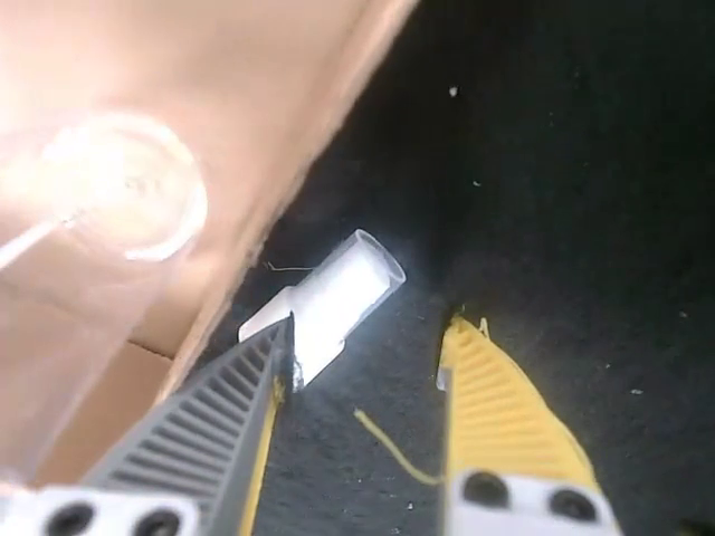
The box wall at [293, 168] sits 0.131 m from the camera.
Relative to the camera, the spot at pixel [641, 181] sits at a depth of 0.128 m.
The distance of the box wall at [293, 168] from the black desk at [581, 168] is about 0.073 m.
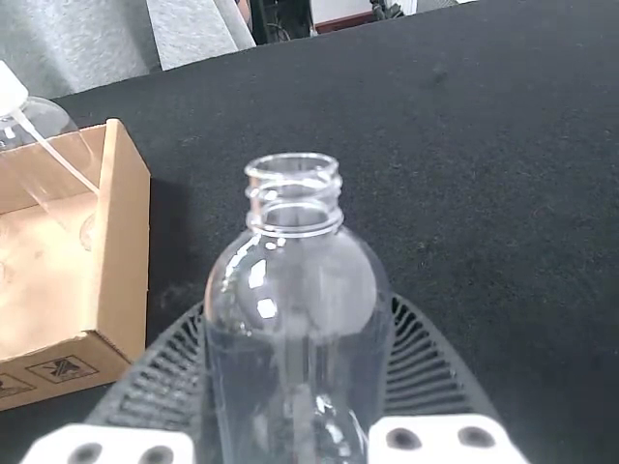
The spot at pixel [552, 394] sits 0.183 m from the camera.
Relative to the camera, the spot at pixel [461, 14] sits at a depth of 0.337 m.
The distance of the spot at pixel [227, 143] from the spot at pixel [461, 14] is about 0.204 m.
